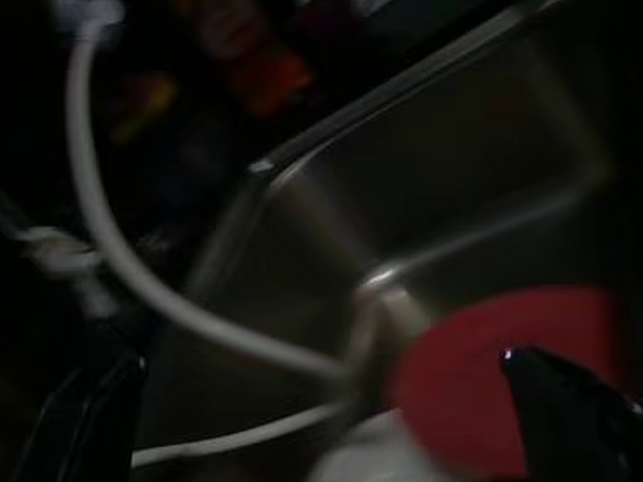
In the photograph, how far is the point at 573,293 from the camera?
559 millimetres

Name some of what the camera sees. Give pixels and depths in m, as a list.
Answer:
- red plate (457,382): 0.534 m

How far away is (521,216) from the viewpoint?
0.68 m

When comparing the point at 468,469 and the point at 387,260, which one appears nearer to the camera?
the point at 468,469

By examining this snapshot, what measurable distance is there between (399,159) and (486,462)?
33.1 centimetres

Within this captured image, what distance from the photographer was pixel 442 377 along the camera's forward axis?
21.33 inches

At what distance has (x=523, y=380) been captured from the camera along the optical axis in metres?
0.11

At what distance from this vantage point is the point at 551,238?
65.7cm

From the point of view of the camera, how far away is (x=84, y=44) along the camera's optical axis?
1.719 feet

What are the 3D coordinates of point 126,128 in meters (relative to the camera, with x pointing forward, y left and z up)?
(0.705, 0.205, 0.119)

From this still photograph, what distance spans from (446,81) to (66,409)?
1.982ft

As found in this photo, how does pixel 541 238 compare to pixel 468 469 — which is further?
pixel 541 238

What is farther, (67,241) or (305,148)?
(305,148)

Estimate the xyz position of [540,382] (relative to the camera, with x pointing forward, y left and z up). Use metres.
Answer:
(0.101, -0.032, -0.021)

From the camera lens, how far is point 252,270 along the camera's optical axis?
0.65m

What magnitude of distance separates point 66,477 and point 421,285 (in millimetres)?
657

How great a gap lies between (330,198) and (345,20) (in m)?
0.22

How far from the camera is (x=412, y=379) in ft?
1.78
